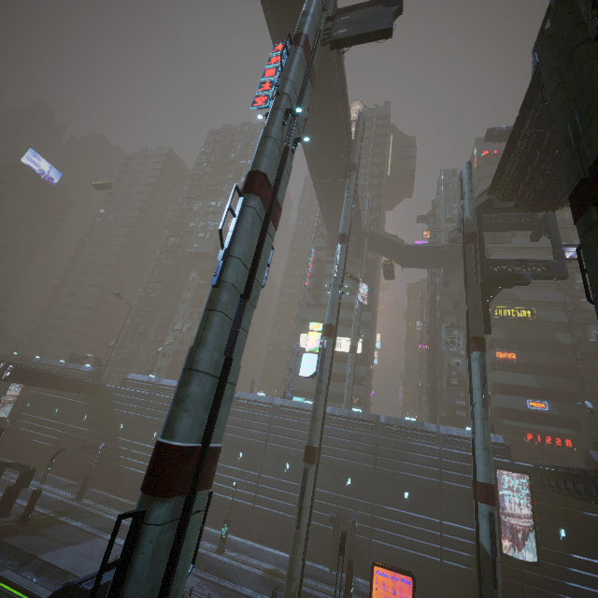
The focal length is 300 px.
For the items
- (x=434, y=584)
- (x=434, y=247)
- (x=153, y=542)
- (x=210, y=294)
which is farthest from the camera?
(x=434, y=247)

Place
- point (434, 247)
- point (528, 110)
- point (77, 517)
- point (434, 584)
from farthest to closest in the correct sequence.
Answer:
point (434, 247), point (77, 517), point (434, 584), point (528, 110)

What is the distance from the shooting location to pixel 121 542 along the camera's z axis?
24844 mm

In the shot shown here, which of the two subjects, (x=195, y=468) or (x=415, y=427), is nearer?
(x=195, y=468)

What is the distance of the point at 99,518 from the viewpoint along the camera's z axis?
94.1 ft

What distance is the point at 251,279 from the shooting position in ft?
32.9

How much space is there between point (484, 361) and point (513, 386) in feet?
80.5

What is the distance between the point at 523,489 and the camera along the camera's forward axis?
26438mm

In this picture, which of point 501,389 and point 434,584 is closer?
point 434,584

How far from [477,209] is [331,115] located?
17.4 metres

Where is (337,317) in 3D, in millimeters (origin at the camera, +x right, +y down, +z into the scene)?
(3289, 1545, 25359)

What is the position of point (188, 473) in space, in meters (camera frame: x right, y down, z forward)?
(-2.77, 4.36, 7.48)

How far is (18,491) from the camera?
25828 millimetres

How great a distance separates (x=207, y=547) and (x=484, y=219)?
39.7 metres

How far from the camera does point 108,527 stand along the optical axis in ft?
88.9

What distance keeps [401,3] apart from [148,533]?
955 inches

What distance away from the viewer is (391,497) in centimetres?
2884

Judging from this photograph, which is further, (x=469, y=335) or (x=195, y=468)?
(x=469, y=335)

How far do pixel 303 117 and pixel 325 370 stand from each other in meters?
16.6

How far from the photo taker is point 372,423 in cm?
3225

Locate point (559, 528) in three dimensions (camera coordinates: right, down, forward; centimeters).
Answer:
(2173, 1916, 2497)

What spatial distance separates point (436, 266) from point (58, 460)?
6063 centimetres

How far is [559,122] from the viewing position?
34.2 feet
